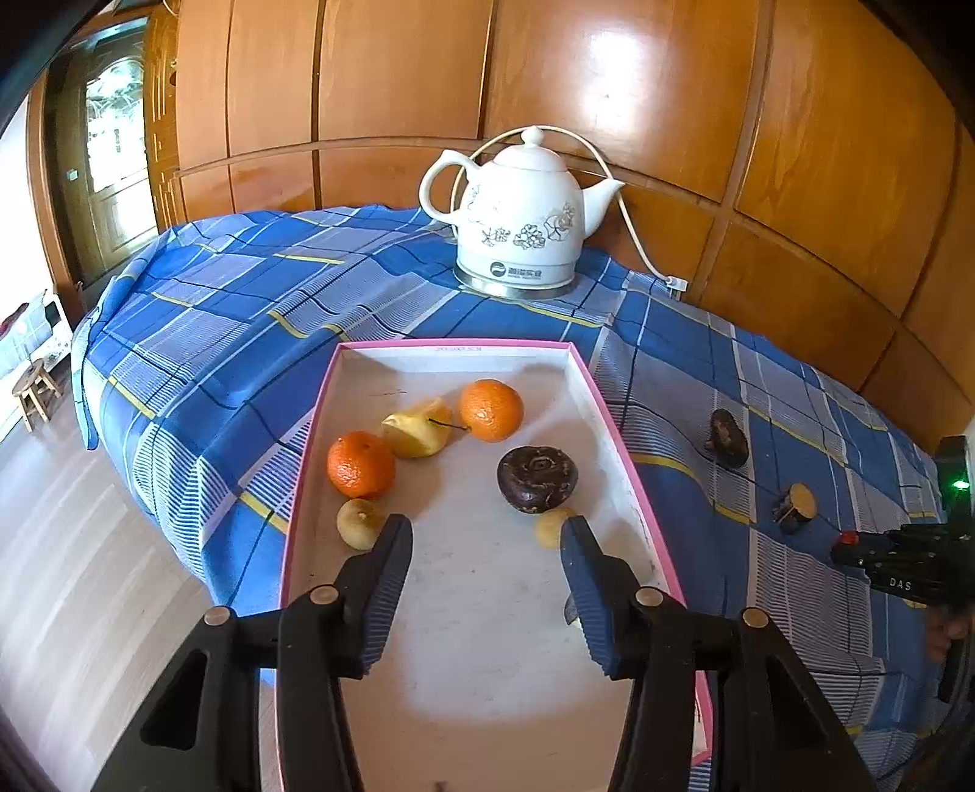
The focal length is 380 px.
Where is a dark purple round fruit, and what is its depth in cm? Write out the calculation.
Location: (538, 479)
Endpoints: (497, 480), (577, 480)
Span in the image = 577 − 497 = 80 px
Real span ≈ 4.6 cm
Distance = focal length × real span ÷ span in the image = 380 × 4.6 ÷ 80 = 21.8 cm
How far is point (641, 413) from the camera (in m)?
0.265
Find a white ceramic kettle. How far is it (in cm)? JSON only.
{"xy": [518, 226], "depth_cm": 34.7}
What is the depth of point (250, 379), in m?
0.276
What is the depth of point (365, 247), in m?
0.490
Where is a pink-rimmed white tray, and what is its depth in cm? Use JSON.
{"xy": [630, 478], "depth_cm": 20.5}
